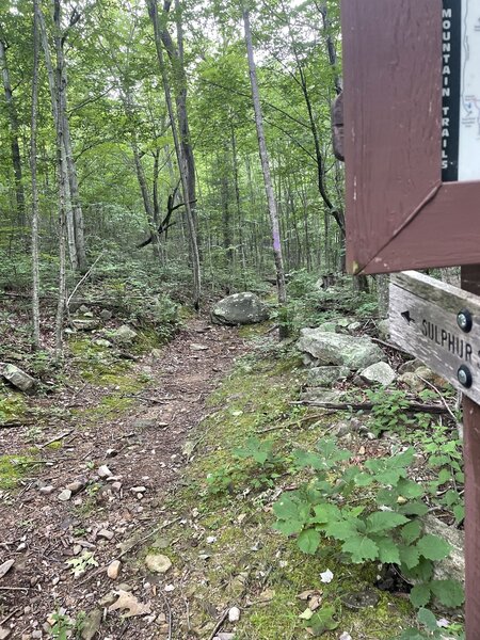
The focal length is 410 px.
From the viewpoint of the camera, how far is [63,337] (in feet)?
24.5

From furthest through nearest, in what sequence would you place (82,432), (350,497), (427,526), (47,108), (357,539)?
(47,108) → (82,432) → (350,497) → (427,526) → (357,539)

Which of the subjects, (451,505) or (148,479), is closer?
(451,505)

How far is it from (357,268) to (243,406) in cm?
423

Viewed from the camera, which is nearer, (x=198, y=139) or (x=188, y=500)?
(x=188, y=500)

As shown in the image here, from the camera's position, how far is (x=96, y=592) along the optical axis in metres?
2.63

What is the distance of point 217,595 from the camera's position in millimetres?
2449

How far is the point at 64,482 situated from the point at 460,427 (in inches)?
136

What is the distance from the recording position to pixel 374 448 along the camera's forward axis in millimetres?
3447

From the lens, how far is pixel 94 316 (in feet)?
28.2

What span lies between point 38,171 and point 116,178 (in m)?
4.24

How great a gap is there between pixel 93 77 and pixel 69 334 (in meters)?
8.42

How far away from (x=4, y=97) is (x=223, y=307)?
26.9 ft

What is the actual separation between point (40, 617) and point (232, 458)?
184 centimetres

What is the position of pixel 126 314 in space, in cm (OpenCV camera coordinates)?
(-249, -13, 896)

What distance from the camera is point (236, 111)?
9.56 m

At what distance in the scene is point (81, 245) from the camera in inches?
411

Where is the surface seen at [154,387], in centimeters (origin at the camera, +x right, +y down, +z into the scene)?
(-138, 109, 656)

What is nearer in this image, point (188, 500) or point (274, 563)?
point (274, 563)

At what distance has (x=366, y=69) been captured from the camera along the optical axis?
3.04ft

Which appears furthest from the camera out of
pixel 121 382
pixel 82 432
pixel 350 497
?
pixel 121 382

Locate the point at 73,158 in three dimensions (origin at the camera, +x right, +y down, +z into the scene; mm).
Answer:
(-4617, -4469, 11320)

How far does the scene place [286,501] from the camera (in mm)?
2361
